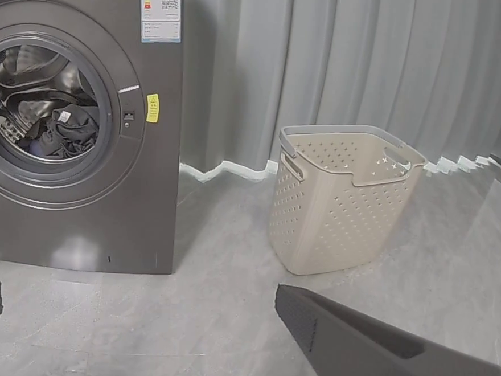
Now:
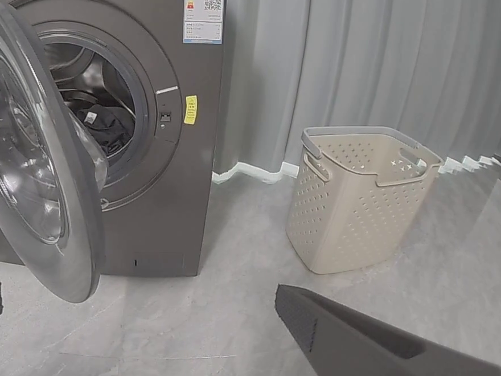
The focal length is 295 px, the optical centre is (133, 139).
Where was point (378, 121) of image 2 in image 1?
[366, 120]
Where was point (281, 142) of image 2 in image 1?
[265, 140]
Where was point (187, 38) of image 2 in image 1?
[145, 37]
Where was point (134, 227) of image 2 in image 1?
[105, 223]
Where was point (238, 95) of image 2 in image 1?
[221, 95]
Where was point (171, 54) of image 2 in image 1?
[131, 54]
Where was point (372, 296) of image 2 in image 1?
[352, 298]
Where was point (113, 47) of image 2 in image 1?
[76, 48]
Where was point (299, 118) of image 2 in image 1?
[283, 117]
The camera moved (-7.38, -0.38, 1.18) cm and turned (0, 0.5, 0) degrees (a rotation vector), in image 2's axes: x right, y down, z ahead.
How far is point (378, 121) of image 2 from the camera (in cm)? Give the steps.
In image 1: (366, 120)
Lens distortion: too large to triangulate
Depth: about 107.7 cm
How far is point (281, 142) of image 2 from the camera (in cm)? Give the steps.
In image 1: (265, 140)
Lens distortion: too large to triangulate
Depth: about 115.7 cm
